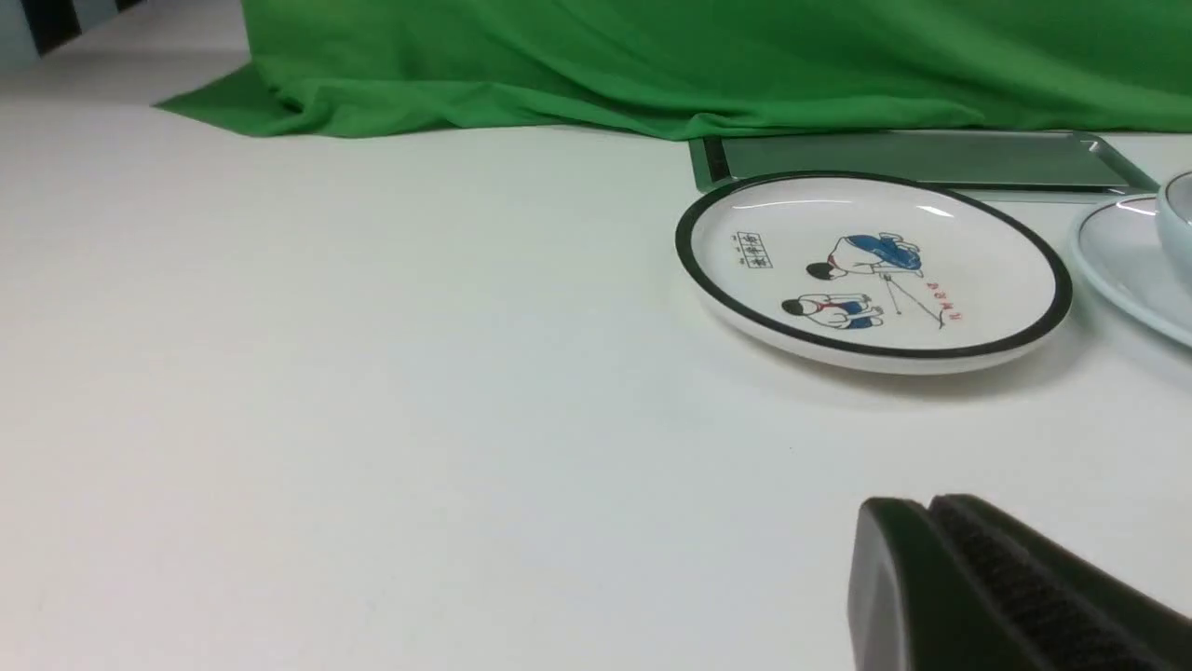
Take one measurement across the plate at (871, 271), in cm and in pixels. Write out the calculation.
Real span: about 18.4 cm
Edge pixels: (676, 243), (1070, 303)
Apparent span = sqrt((1070 - 676)^2 + (303 - 243)^2) = 399 px
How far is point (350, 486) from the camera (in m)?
0.317
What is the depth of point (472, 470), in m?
0.325
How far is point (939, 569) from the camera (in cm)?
9.7
